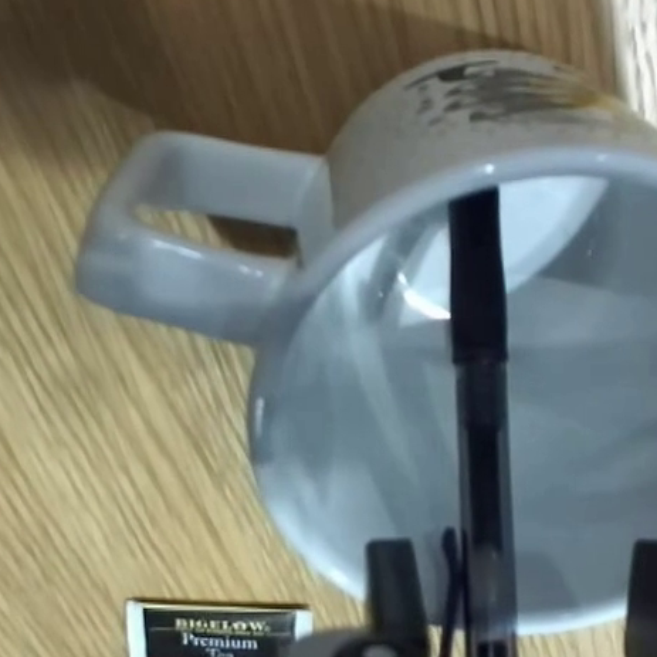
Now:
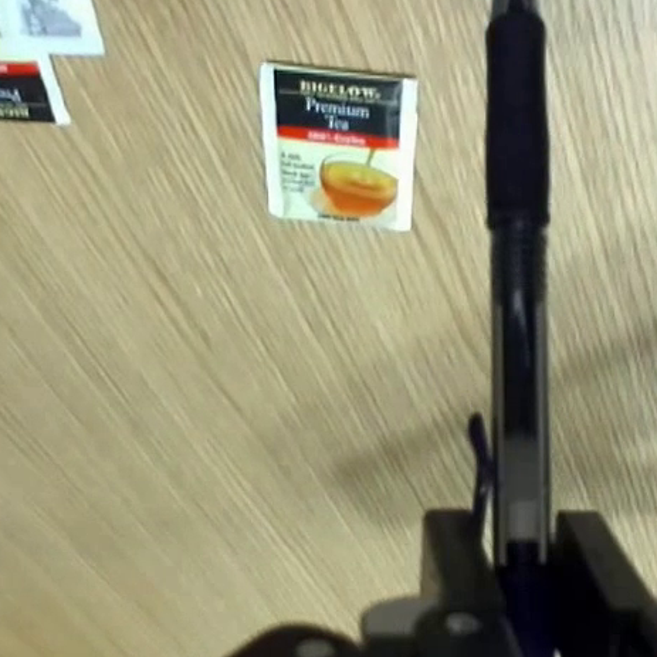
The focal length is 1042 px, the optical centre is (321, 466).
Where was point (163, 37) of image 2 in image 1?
[6, 583]
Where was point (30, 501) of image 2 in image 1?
out of view
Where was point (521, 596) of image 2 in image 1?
on the gripper
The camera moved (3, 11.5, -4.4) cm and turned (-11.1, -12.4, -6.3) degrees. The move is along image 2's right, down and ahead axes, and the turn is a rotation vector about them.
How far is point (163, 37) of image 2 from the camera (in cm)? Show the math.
Same point in image 1: (6, 583)
Lens distortion: small
Corrected for the turn = (6, 583) rotated by (11.1, 12.4, 6.3) degrees = (241, 358)
Disparity in y = 358 - 37 = 321 px
Pixels from centre = 358 - 466 = -108 px
Depth = (focal length * move down - pixels from centre * move ahead) / disparity = (1042 * 11.5 - (-108) * (-4.4)) / 321 = (11983 - 475.2) / 321 = 11507.8 / 321 = 35.8 cm
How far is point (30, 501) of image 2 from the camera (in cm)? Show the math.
Same point in image 1: out of view, so can't triangulate
Depth by eye: about 58.1 cm
